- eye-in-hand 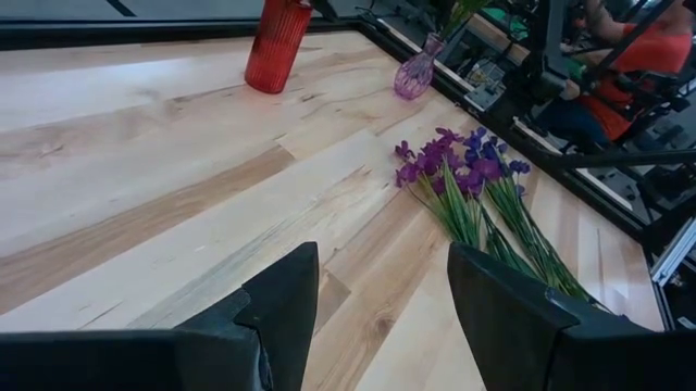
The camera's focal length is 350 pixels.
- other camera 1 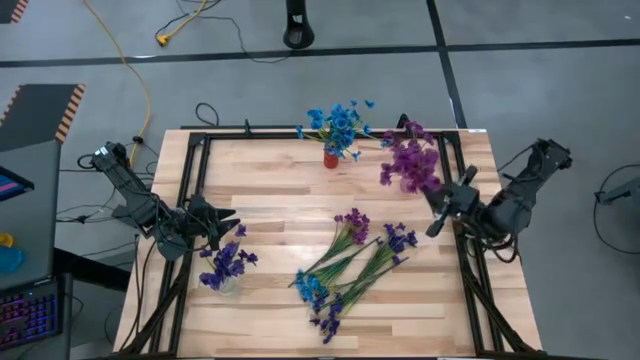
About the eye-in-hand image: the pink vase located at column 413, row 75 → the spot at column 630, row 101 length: 68.9 in
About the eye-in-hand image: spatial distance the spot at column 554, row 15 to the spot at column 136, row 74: 27.2 in
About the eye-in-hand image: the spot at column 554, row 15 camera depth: 25.3 in
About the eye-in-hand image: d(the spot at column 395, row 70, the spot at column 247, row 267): 22.2 in
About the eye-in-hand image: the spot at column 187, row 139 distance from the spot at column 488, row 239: 13.9 in
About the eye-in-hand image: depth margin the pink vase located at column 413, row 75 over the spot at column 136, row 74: 9.4 in
